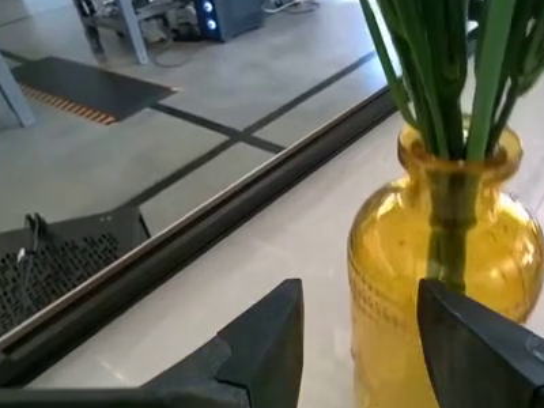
In this image, the depth of the spot at (318, 2) is roughly 3.77 m.
Between the spot at (291, 127) and the spot at (3, 154), the distance is 1.38 m.
The spot at (139, 269) has a depth from the camera of 0.26 m.
